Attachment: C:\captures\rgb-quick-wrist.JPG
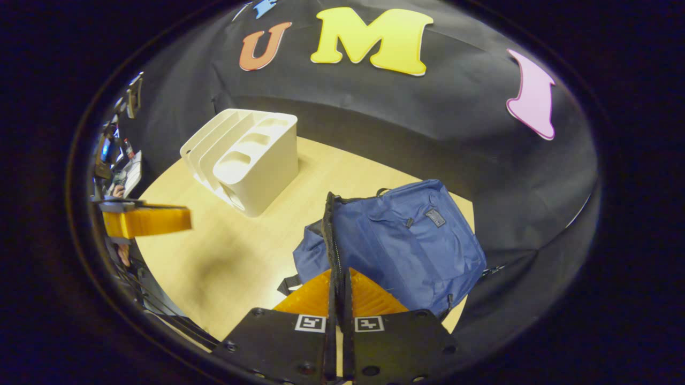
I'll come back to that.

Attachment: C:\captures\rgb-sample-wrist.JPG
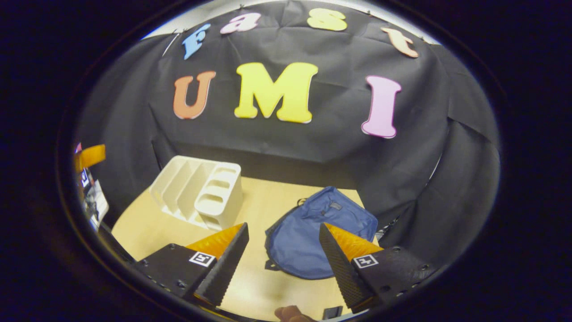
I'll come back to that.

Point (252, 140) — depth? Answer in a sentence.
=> The z-distance from the camera to point (252, 140) is 65.7 cm.
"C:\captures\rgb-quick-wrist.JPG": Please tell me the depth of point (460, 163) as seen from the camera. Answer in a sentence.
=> Point (460, 163) has a depth from the camera of 40.6 cm.
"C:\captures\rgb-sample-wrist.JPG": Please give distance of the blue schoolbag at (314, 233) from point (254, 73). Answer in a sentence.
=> Measured in 3D, the distance from the blue schoolbag at (314, 233) to point (254, 73) is 75.4 cm.
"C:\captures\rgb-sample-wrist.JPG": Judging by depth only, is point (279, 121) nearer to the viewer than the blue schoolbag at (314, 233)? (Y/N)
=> N
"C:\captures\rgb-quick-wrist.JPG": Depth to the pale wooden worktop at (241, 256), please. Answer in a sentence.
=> The depth of the pale wooden worktop at (241, 256) is 35.6 cm.
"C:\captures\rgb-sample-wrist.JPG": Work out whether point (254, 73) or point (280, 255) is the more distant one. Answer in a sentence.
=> Of point (254, 73) and point (280, 255), the more remote from the camera is point (254, 73).
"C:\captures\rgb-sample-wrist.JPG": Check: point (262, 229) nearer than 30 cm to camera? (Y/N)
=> N
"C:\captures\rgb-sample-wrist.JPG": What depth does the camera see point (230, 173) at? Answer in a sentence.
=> The range from the camera to point (230, 173) is 51.0 cm.
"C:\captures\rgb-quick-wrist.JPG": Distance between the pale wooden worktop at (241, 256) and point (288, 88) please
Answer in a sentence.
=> The pale wooden worktop at (241, 256) and point (288, 88) sit about 63.9 cm from each other.
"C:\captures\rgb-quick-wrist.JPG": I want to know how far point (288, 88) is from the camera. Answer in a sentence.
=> Looking through the camera, point (288, 88) is about 47.7 cm away.
